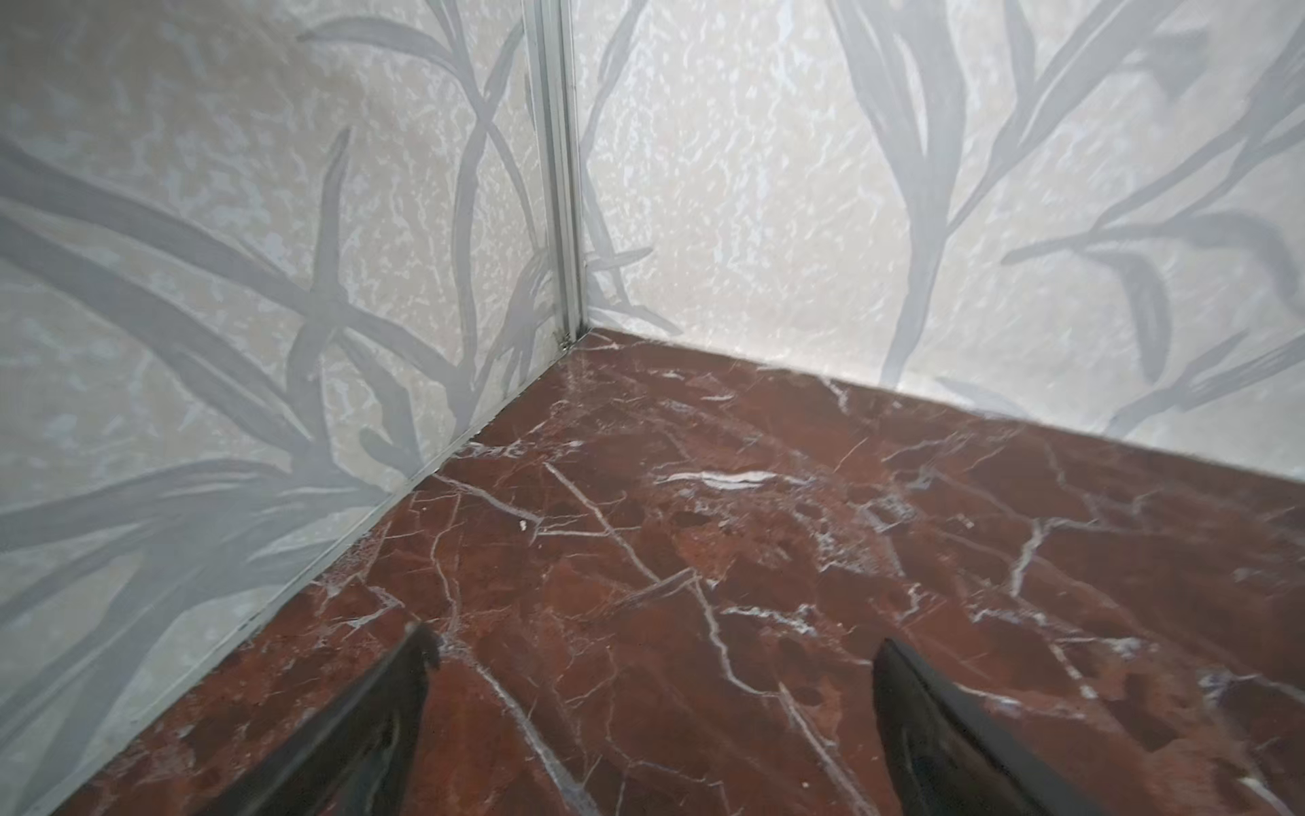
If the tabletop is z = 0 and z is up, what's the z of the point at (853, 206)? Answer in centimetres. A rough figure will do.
15 cm

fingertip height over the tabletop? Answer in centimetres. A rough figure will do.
16 cm

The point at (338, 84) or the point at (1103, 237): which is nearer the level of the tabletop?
the point at (1103, 237)

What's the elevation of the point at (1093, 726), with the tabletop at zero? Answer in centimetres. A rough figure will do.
0 cm

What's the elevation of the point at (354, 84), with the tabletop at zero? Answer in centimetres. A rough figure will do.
24 cm

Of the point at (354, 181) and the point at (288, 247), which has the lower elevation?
the point at (288, 247)

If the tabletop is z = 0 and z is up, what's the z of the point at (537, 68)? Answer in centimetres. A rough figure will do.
25 cm

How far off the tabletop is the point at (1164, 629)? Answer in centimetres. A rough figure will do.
0 cm

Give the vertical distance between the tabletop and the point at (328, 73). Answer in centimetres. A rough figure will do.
25 cm

